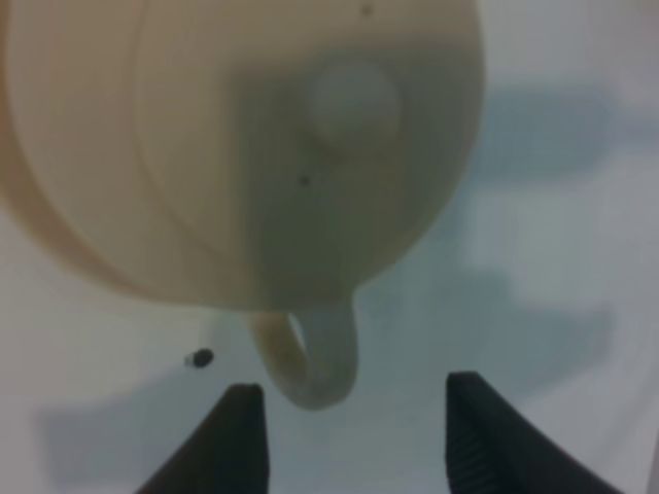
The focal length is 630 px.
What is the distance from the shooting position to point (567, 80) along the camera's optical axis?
0.204 meters

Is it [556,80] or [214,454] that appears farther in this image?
[556,80]

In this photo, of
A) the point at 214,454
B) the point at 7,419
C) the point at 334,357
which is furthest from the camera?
the point at 334,357

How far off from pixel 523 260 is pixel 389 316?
0.179 ft

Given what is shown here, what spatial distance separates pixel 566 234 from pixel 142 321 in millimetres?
149

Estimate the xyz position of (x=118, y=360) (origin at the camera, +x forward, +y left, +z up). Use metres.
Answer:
(0.170, 0.057, -0.030)

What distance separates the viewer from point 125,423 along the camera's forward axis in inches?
6.85

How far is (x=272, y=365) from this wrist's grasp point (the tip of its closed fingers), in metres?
0.073

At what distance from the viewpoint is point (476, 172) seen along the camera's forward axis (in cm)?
20.1

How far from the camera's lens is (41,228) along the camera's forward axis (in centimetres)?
15.0

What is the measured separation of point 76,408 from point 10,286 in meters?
0.038

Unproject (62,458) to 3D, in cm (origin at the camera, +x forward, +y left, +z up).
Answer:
(16.9, 7.2, -5.6)

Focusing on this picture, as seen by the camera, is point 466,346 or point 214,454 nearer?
point 214,454

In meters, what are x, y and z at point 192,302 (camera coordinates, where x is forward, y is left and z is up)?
(0.174, 0.039, -0.015)

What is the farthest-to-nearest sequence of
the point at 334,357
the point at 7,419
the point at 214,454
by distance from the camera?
the point at 334,357 > the point at 7,419 > the point at 214,454

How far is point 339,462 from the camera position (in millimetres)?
213

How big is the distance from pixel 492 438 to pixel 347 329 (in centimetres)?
10.8

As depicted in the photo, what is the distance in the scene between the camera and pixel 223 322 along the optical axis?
179 millimetres

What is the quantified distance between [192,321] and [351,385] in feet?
0.195

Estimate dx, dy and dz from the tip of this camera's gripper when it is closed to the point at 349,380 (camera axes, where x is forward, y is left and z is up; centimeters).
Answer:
(8.4, -0.3, -1.3)

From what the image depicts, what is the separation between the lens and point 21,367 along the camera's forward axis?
15.7cm

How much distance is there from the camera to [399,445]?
0.222 m

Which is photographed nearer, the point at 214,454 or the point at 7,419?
the point at 214,454

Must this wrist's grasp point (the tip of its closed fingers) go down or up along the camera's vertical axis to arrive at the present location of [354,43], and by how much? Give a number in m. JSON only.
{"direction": "up", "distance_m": 0.085}

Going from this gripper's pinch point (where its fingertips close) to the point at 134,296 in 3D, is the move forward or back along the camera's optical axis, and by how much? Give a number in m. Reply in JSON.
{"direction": "forward", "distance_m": 0.046}

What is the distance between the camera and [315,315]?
190 mm

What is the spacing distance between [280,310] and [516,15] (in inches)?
4.39
